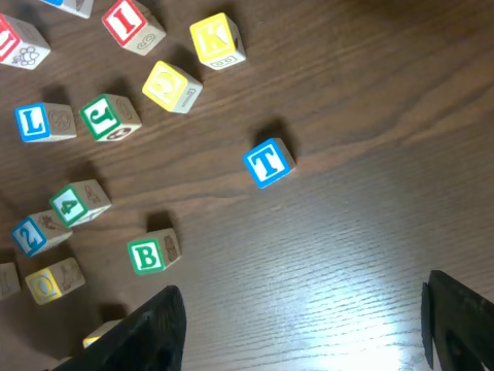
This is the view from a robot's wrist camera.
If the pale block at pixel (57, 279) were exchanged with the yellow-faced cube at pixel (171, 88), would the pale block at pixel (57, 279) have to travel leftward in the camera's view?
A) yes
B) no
B

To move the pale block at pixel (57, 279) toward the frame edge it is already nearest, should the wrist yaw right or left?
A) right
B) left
A

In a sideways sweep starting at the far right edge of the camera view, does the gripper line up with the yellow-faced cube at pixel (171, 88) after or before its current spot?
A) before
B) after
B

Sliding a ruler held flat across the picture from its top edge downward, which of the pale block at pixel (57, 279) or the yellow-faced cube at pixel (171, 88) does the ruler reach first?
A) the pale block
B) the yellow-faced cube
B

